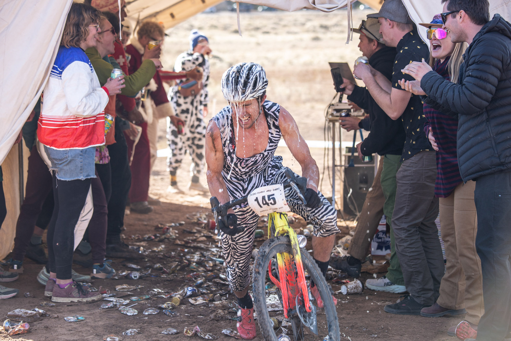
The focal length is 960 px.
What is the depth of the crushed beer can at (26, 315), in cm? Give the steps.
Edges: (6, 314), (41, 318)
Real size: about 25.9 cm
Apparent size = sqrt((41 - 6)^2 + (318 - 314)^2) = 35 px
Depth = focal length * real size / apparent size = 960 * 25.9 / 35 = 710.4 cm
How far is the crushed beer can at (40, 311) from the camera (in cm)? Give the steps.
Edges: (34, 308), (47, 316)
Real size: about 11.5 cm
Apparent size = sqrt((47 - 34)^2 + (316 - 308)^2) = 15 px
Depth = focal length * real size / apparent size = 960 * 11.5 / 15 = 736.0 cm
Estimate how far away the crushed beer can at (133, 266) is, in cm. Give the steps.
Edges: (124, 264), (141, 268)
Real size: about 17.1 cm
Apparent size = sqrt((141 - 124)^2 + (268 - 264)^2) = 17 px
Depth = focal length * real size / apparent size = 960 * 17.1 / 17 = 965.6 cm
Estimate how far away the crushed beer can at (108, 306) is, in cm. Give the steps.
Edges: (99, 307), (114, 304)
Real size: about 12.3 cm
Apparent size = sqrt((114 - 99)^2 + (307 - 304)^2) = 15 px
Depth = focal length * real size / apparent size = 960 * 12.3 / 15 = 787.2 cm
